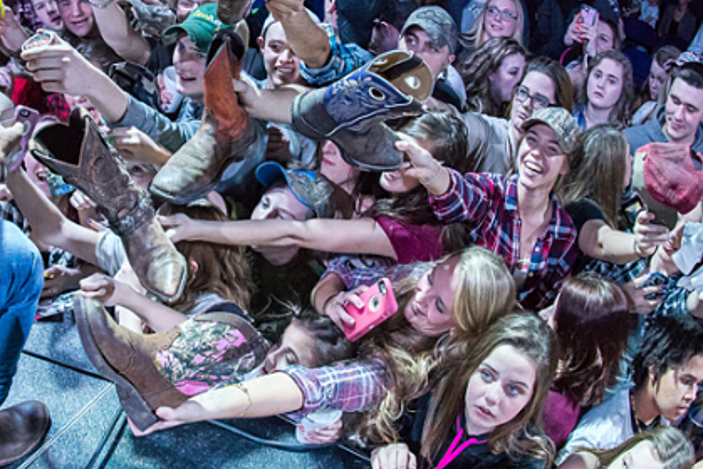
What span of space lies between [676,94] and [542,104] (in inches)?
16.4

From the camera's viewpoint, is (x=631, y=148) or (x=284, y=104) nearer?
(x=284, y=104)

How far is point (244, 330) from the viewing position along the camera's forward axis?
232 cm

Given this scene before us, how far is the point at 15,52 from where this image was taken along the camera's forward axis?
8.43ft

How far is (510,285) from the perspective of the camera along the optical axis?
7.48 ft

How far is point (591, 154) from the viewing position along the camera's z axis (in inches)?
97.0

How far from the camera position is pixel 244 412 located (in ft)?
7.05

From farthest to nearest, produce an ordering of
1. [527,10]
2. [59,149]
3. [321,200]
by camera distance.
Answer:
[527,10], [321,200], [59,149]

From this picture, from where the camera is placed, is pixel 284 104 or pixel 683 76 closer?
pixel 284 104

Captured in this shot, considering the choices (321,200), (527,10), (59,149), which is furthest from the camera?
(527,10)

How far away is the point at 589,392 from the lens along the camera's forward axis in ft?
8.45

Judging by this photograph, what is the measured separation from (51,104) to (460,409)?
4.46ft

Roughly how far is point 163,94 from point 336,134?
662mm

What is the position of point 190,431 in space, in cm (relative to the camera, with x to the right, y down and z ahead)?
(-44, 54, 236)

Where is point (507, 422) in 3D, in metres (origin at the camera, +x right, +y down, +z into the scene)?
(0.39, 0.47, 2.26)

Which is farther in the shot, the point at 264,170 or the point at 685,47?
the point at 685,47

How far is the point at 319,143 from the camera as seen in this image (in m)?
2.28

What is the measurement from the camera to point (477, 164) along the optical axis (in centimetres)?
256

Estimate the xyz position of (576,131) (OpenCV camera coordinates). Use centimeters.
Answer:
(60, -28, 239)

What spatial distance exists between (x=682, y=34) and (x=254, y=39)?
2171 millimetres

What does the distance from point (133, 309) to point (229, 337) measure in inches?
10.5

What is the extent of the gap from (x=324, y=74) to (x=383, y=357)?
30.3 inches

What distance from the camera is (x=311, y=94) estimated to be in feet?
6.91
